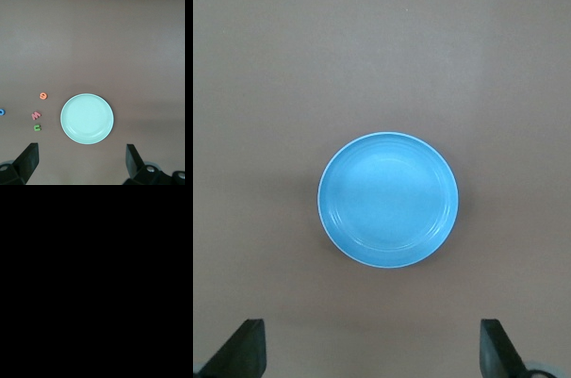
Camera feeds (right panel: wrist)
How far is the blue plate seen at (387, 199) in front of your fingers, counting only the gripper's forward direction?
about 37.2 cm

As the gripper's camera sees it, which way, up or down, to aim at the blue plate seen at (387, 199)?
up

